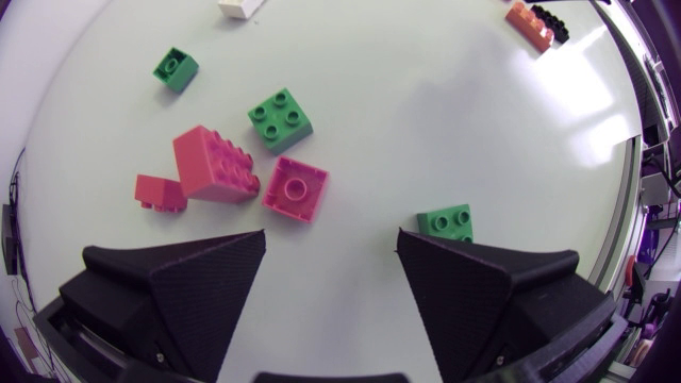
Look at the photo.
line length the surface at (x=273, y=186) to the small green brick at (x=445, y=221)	10.7 cm
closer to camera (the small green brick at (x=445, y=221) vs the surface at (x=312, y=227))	The small green brick at (x=445, y=221)
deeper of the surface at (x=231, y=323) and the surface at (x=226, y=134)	The surface at (x=226, y=134)
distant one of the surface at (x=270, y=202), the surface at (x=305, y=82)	The surface at (x=305, y=82)
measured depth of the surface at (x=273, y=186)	14.6 cm
